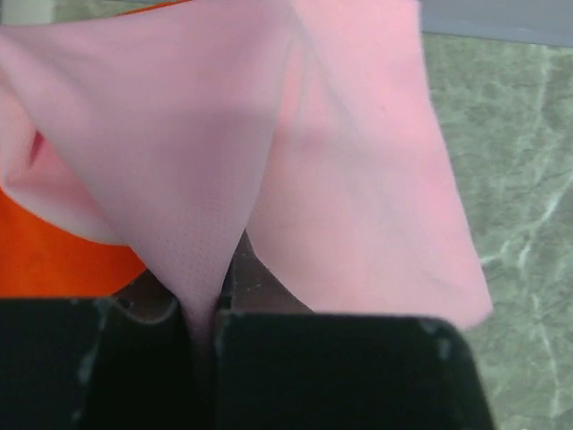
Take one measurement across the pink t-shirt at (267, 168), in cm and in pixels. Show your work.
Real size ≈ 21.4 cm
Edge pixels: (26, 206), (443, 141)
Size in the image = √((443 - 26)² + (206 - 141)²) = 422 px
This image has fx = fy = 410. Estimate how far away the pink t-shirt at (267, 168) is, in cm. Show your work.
Depth = focal length · real size / size in the image = 410 · 21.4 / 422 = 20.8 cm
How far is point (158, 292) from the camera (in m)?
0.08
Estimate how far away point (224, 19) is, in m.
0.20
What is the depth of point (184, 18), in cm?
20.1
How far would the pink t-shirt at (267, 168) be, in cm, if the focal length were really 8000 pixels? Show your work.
Depth = focal length · real size / size in the image = 8000 · 21.4 / 422 = 405.7 cm
